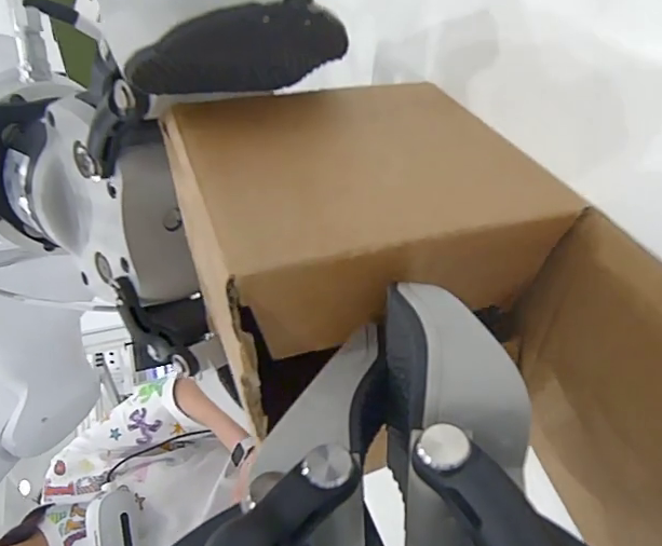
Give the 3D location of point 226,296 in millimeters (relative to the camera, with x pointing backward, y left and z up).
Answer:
(-108, 21, -5)

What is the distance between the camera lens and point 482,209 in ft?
0.38

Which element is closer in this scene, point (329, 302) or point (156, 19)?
point (329, 302)

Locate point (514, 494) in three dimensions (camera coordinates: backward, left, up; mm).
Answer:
(-71, -27, -33)

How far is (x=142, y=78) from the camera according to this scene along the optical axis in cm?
13.7

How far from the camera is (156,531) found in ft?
2.71

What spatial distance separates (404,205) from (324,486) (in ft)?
0.21

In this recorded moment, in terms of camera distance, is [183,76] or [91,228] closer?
[183,76]

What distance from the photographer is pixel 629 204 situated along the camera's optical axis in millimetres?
103

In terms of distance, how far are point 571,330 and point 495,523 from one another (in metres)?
0.07

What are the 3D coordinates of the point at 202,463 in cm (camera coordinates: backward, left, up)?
(-87.9, 22.0, -32.1)

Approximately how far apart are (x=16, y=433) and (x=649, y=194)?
511mm

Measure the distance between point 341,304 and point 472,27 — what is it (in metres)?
0.09

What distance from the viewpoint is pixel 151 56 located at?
0.439 ft

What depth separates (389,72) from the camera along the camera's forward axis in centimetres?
20.2

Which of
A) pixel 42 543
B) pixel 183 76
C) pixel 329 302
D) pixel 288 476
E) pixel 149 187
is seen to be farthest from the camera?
pixel 42 543

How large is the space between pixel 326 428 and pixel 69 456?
3.009 ft

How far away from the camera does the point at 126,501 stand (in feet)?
2.68

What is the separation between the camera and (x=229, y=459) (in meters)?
0.89

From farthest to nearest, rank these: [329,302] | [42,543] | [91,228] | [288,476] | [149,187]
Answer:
[42,543], [91,228], [149,187], [329,302], [288,476]

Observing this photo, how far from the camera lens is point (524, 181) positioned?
12.5 centimetres

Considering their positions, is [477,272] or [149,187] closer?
[477,272]
